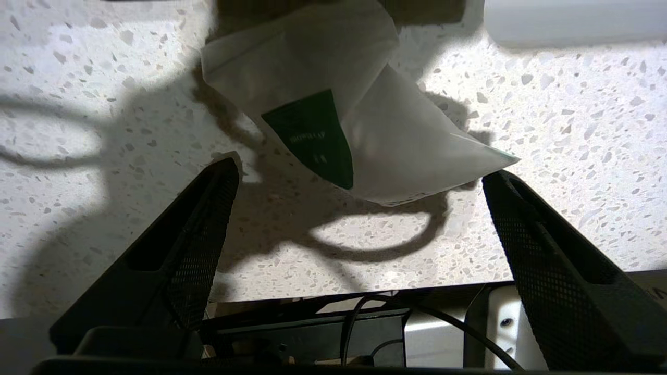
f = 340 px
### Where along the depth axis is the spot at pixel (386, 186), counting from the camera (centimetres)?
10.5

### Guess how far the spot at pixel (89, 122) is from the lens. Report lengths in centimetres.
12.4

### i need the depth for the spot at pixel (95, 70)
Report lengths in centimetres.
11.3

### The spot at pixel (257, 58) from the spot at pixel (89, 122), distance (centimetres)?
7.5

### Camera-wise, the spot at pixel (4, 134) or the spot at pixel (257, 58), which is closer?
spot at pixel (257, 58)

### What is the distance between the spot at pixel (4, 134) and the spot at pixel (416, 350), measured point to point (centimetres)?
30.8

